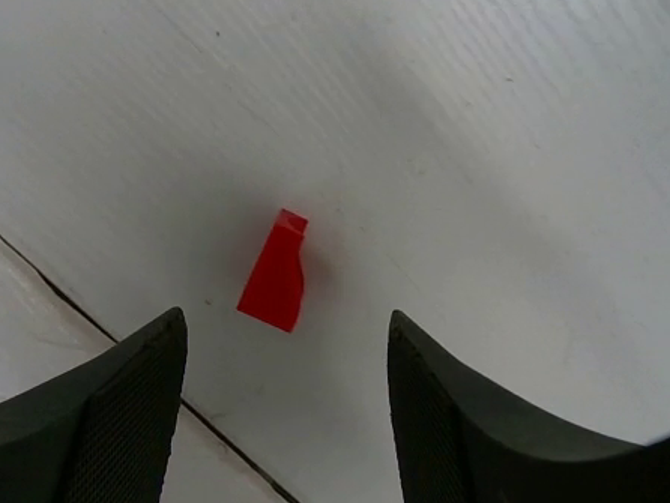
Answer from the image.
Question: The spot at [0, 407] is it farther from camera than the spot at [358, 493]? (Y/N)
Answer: N.

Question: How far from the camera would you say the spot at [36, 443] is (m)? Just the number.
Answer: 0.069

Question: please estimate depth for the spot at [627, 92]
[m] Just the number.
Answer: 0.171

